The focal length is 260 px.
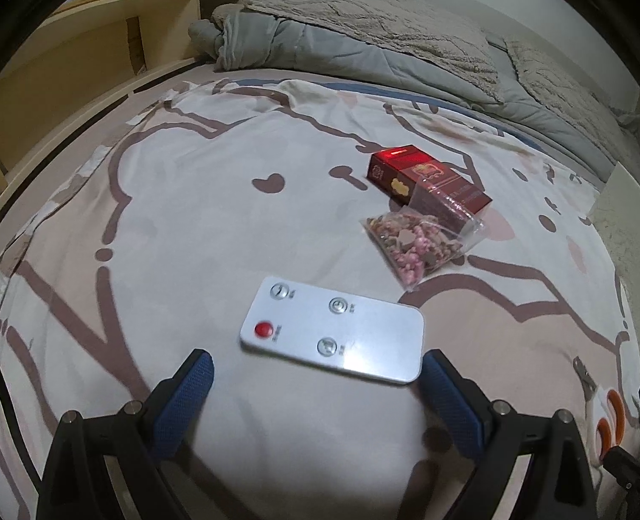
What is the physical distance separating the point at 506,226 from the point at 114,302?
28.1 cm

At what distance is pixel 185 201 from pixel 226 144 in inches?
3.17

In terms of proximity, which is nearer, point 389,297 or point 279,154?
point 389,297

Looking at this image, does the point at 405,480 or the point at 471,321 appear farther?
the point at 471,321

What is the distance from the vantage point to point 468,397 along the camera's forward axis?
0.068 meters

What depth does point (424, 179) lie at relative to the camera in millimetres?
166

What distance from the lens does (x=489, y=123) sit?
302 mm

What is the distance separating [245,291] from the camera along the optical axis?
127mm

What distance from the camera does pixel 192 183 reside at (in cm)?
17.4

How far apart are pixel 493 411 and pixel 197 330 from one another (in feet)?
0.407

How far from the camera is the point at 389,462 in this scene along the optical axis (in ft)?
0.252

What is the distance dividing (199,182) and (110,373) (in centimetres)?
14.5

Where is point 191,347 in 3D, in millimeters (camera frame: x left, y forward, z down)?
(58, 103, 39)

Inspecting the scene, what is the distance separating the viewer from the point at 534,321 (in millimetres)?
122

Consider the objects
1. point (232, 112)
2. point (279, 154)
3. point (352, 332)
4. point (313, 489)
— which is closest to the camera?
point (313, 489)

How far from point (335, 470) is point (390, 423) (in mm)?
30

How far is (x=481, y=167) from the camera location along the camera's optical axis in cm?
23.4

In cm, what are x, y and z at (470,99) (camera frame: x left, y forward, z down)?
(-36.6, 46.8, -39.8)

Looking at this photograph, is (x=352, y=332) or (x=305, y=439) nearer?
(x=305, y=439)

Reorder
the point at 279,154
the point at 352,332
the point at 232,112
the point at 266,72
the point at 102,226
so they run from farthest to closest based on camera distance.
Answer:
the point at 266,72 > the point at 232,112 > the point at 279,154 > the point at 102,226 > the point at 352,332

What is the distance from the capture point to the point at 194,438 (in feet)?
0.253

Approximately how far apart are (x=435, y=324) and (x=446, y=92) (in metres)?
0.606

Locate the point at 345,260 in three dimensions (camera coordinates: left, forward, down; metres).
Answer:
(-0.014, 0.145, 0.000)
